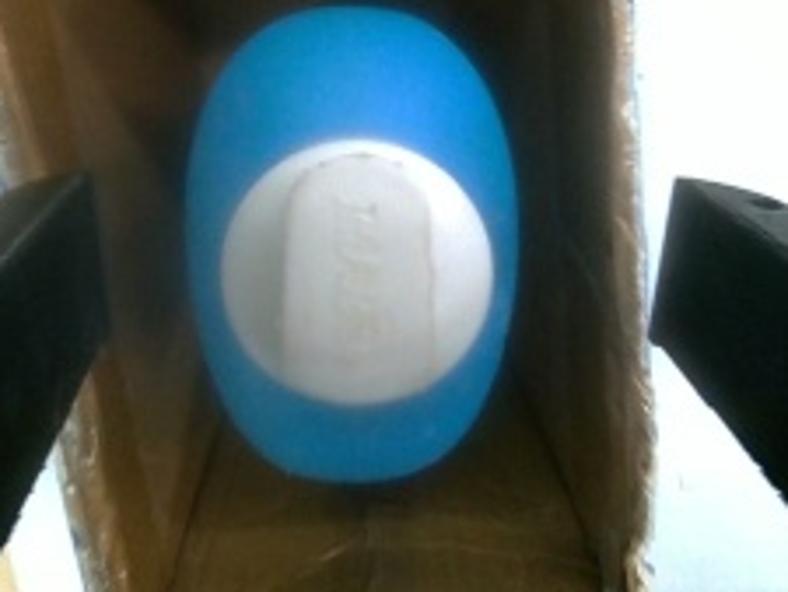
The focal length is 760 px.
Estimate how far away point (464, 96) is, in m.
0.09
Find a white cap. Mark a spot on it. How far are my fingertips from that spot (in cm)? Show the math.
Where the fingertips would meet: at (374, 236), depth ≈ 11.2 cm
White cap: at (358, 271), depth ≈ 8.4 cm
Forward = object depth − fingertip depth = 8.4 − 11.2 = -2.8 cm
Right of the fingertips ≈ -0.4 cm
Down from the fingertips ≈ 0.2 cm
Distance = √(forward² + right² + down²) = √((-2.8)² + (-0.4)² + 0.2²) = 2.8 cm
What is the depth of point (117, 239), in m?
0.15
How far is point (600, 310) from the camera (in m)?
0.11
